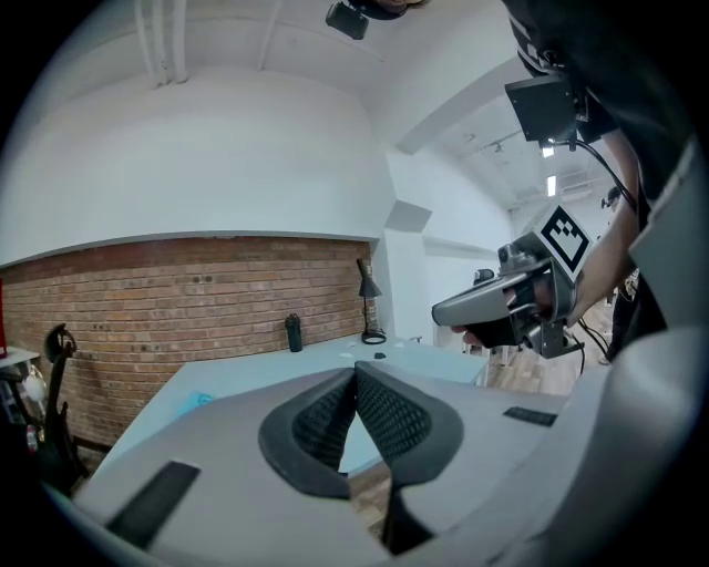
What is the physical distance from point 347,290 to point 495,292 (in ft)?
3.387

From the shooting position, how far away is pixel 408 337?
3.695 ft

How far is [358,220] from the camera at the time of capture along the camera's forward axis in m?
1.067

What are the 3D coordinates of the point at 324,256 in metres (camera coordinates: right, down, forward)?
(-0.193, -0.170, 1.076)

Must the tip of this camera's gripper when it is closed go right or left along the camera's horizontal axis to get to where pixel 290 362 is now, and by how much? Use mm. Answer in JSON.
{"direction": "left", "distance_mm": 304}

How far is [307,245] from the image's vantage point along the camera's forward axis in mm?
1026

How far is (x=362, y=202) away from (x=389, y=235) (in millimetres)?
298

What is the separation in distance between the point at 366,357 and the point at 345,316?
16.20 inches

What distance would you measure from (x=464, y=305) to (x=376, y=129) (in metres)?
1.734

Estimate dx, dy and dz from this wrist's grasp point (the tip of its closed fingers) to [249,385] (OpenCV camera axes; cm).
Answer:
(-38.9, 32.9, 38.9)

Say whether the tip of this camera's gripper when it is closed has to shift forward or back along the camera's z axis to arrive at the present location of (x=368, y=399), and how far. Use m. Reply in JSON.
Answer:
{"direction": "back", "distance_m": 0.026}

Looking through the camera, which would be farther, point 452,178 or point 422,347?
point 452,178

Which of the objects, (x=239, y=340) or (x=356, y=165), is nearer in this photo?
(x=239, y=340)

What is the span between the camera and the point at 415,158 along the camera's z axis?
3.794ft

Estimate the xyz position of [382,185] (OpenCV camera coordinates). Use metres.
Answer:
(0.200, -0.665, 1.043)

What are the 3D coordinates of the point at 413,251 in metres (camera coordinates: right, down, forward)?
(0.463, -0.234, 1.231)

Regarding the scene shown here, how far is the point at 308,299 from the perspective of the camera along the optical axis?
100.4 cm

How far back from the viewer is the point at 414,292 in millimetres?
1194

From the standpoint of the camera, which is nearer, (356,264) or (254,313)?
(254,313)

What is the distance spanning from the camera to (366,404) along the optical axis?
8.5 cm

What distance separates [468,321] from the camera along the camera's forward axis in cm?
14.5

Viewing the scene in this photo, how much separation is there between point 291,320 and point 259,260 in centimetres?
38.8

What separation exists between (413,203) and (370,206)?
0.302 metres

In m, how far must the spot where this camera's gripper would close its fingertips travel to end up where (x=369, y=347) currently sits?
0.815

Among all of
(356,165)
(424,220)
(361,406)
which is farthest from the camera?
(424,220)

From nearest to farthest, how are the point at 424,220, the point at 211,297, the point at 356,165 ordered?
the point at 211,297
the point at 356,165
the point at 424,220

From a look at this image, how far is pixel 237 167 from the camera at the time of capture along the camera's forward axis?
70.4 cm
